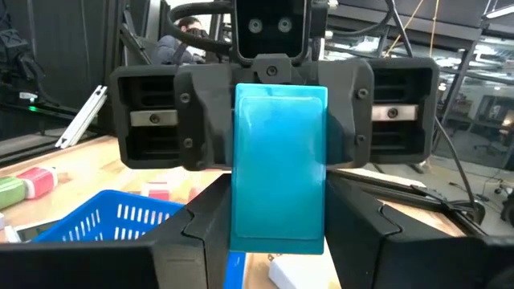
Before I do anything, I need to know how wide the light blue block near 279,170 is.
~3 cm
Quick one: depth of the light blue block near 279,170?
~9 cm
